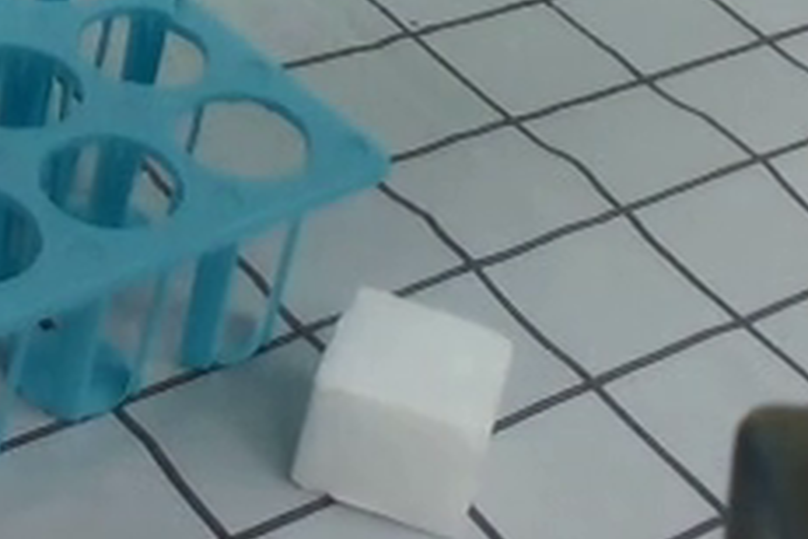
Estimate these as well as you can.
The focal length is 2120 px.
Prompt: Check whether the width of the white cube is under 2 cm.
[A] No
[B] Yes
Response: A

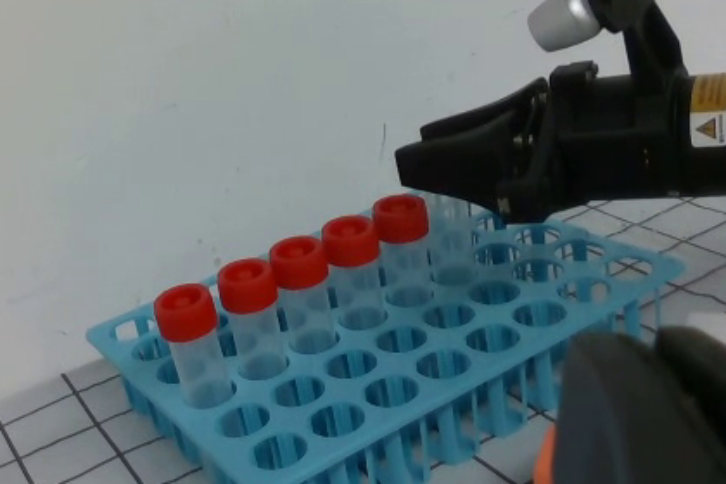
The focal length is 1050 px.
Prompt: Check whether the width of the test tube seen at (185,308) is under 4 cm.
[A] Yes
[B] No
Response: A

